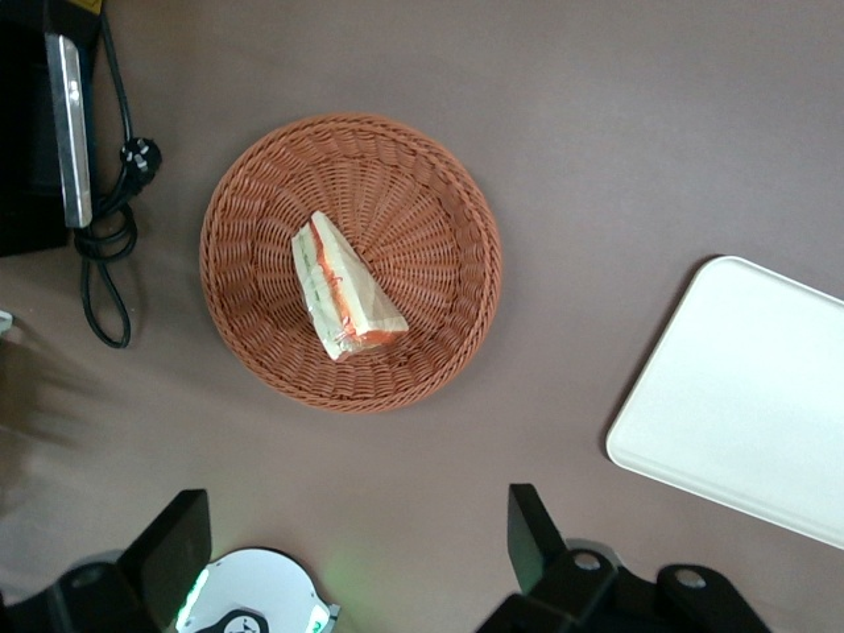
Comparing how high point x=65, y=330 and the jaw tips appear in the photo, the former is higher.
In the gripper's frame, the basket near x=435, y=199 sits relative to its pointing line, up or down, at 11.6 cm up.
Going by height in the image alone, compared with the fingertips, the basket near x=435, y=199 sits higher.
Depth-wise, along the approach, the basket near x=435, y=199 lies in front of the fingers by 37.3 cm.
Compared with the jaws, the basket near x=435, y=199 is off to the right.
